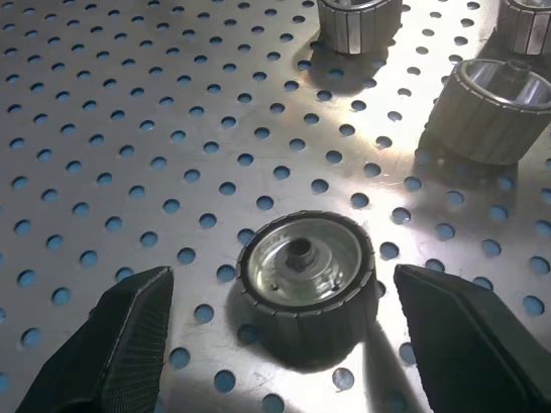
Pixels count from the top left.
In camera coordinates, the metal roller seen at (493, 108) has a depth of 12.3cm.
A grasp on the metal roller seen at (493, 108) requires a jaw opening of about 3.4cm.
